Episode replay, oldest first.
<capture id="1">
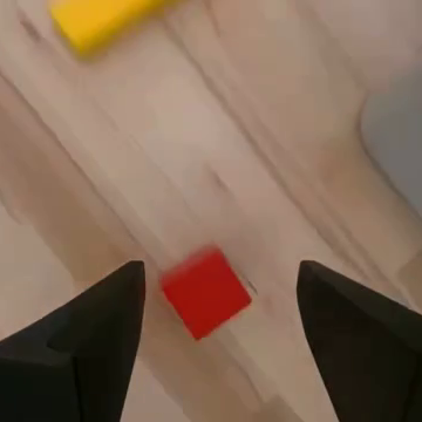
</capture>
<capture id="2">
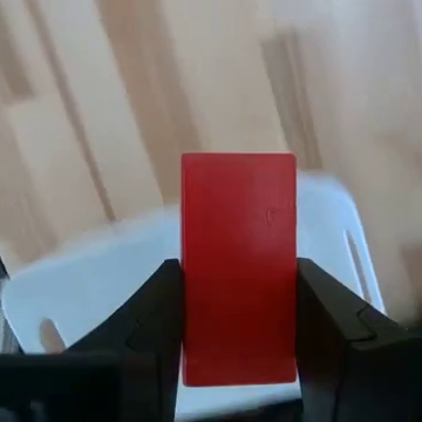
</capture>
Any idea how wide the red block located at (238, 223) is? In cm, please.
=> 3 centimetres
